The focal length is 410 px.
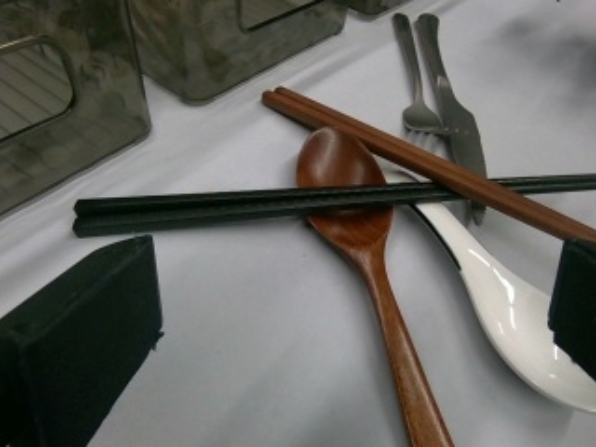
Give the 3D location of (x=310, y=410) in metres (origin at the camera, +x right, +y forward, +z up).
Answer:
(0.004, 0.134, -0.062)

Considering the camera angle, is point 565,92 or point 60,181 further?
point 565,92

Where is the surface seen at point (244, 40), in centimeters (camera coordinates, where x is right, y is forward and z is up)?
(-2.9, 22.3, 10.1)

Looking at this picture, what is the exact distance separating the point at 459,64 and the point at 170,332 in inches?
10.69

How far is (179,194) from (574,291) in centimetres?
14.0

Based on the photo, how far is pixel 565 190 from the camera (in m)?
0.18

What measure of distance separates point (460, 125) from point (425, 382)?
0.16 metres

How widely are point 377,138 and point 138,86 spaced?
11.3 centimetres

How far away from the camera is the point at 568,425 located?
0.14 metres

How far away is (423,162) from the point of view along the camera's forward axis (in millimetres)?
188

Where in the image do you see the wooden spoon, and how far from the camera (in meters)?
(362,243), 0.166 meters

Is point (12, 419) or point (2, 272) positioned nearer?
point (12, 419)

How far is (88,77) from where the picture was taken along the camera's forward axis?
16.3 cm

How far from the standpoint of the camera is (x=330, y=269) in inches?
6.68

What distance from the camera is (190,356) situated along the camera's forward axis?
0.464ft

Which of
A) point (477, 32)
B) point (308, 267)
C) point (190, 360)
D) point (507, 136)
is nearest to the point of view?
point (190, 360)

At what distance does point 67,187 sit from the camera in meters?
0.18

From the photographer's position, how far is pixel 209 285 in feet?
0.52
